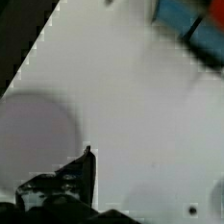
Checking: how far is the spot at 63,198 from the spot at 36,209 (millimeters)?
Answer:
11mm
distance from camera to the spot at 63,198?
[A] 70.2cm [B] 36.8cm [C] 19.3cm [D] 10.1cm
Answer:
[D]
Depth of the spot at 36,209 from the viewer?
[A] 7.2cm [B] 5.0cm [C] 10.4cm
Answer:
[C]
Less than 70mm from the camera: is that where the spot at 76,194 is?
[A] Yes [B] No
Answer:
[B]
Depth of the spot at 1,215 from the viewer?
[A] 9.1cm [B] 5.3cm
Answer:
[A]
